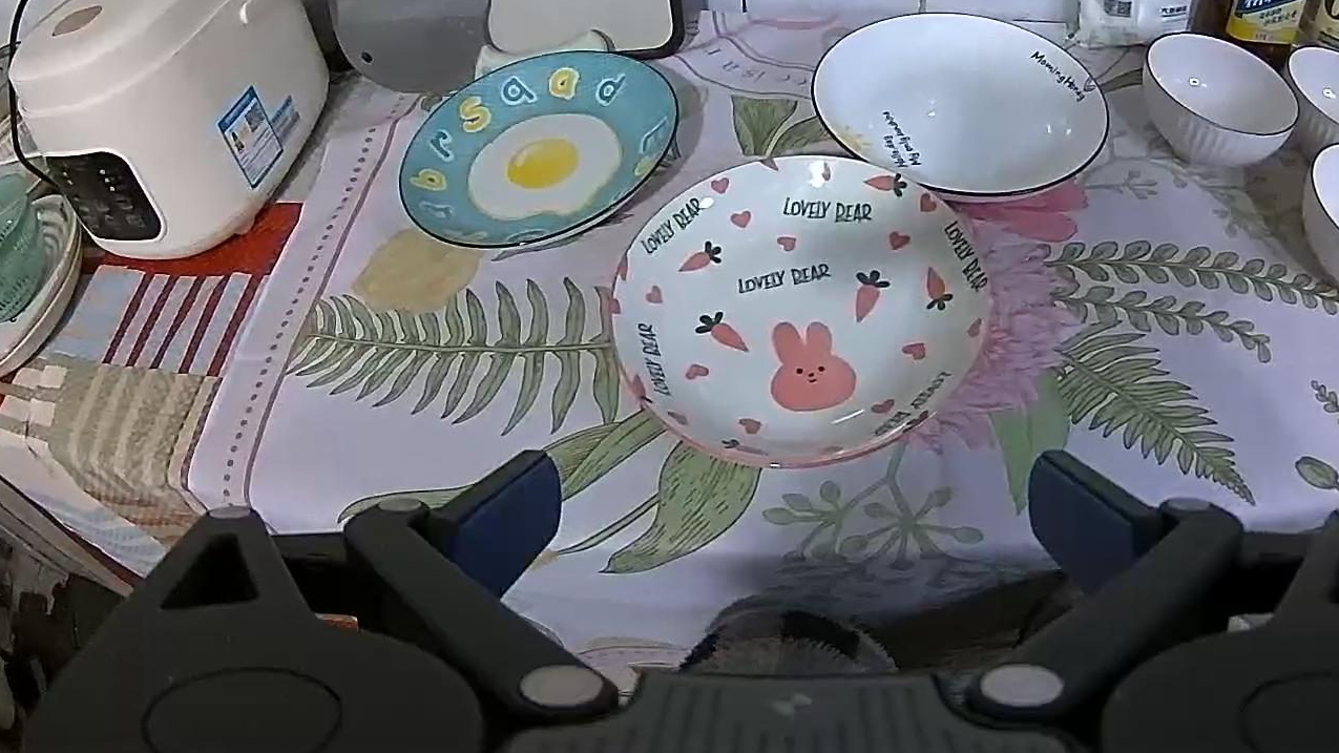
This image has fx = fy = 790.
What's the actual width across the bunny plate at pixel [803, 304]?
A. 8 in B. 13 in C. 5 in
A. 8 in
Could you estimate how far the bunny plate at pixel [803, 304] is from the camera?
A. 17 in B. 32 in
A. 17 in
